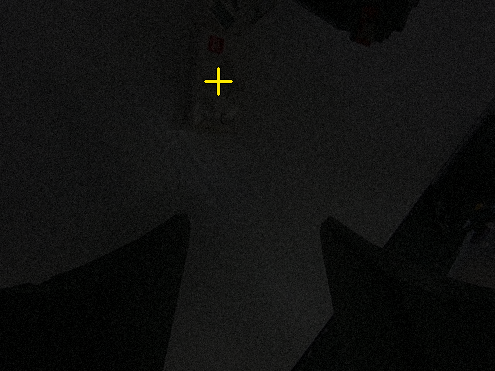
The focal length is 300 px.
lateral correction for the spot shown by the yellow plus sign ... Left
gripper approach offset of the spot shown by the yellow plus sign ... 0.07 meters
